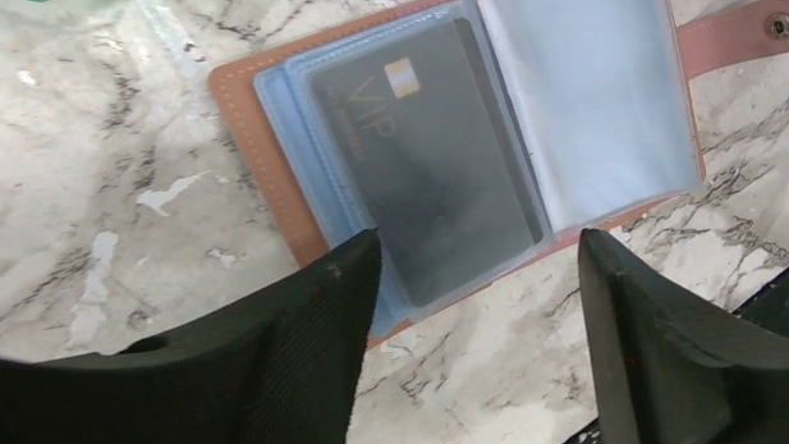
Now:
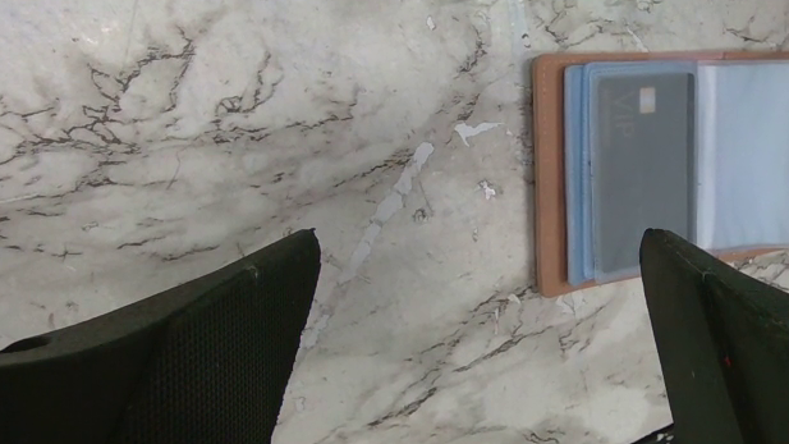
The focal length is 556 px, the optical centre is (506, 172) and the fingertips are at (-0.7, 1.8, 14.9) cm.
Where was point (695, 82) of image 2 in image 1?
[471, 27]
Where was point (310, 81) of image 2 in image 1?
out of view
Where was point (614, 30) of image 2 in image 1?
out of view
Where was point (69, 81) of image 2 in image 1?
out of view
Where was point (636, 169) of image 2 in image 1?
[418, 172]
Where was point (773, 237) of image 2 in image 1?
[650, 189]
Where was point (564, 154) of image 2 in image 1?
[299, 188]
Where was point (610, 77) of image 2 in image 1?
[328, 68]
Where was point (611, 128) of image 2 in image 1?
[357, 134]
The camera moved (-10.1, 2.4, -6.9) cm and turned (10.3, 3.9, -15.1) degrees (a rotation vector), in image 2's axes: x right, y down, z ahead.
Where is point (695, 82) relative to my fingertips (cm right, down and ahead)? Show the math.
In image 1: (471, 27)
Lens distortion: small
Without the rotation = (471, 27) rotated by (-10.3, -3.9, 15.1) degrees = (460, 120)
Shift in x = 460 - 695 = -235 px
Pixels from centre = 460 - 506 = -46 px
Depth = (focal length * move right - pixels from centre * move ahead) / shift = (556 * (-10.1) - (-46) * (-6.9)) / (-235) = (-5615.6 - 317.4) / (-235) = -5933 / (-235) = 25.2 cm
Right of the camera = (x - centre x) * depth / focal length = (695 - 506) * 25.2 / 556 = 8.6 cm
Down from the camera = (y - centre y) * depth / focal length = (82 - 172) * 25.2 / 556 = -4.1 cm
Offset = (right, down, depth) - fingertips = (8.6, -4.1, 25.2) - (-0.7, 1.8, 14.9) = (9.3, -5.9, 10.3) cm
Between the fingers? no
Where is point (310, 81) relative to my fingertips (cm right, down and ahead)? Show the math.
In image 1: out of view, so can't triangulate
Depth by eye: about 19.7 cm
Right of the camera = (x - centre x) * depth / focal length = (310 - 506) * 19.7 / 556 = -6.9 cm
Down from the camera = (y - centre y) * depth / focal length = (81 - 172) * 19.7 / 556 = -3.2 cm
Offset = (right, down, depth) - fingertips = (-6.9, -3.2, 19.7) - (-0.7, 1.8, 14.9) = (-6.2, -5.0, 4.8) cm
Between the fingers? no
